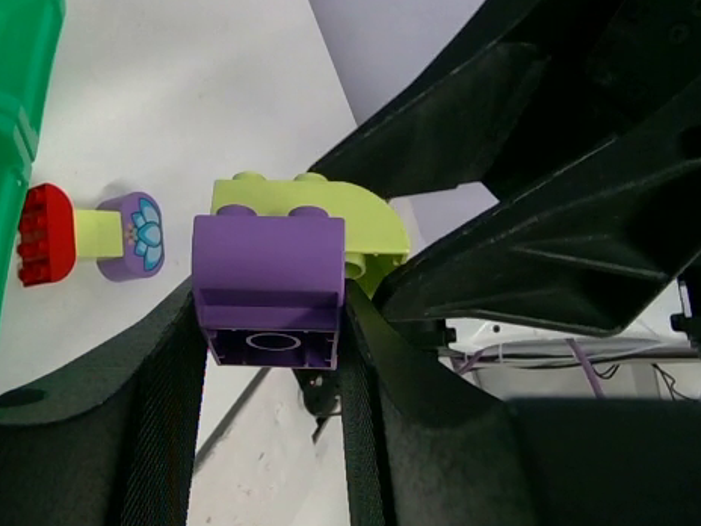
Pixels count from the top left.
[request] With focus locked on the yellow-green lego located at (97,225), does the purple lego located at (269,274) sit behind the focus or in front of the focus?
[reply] In front of the focus.
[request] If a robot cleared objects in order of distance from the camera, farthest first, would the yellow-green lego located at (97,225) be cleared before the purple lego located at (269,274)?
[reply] Yes.
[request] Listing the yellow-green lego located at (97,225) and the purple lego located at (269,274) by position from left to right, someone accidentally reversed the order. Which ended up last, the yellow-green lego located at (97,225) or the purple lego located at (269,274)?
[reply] The yellow-green lego.
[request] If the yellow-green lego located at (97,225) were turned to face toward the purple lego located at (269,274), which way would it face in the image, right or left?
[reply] Right.
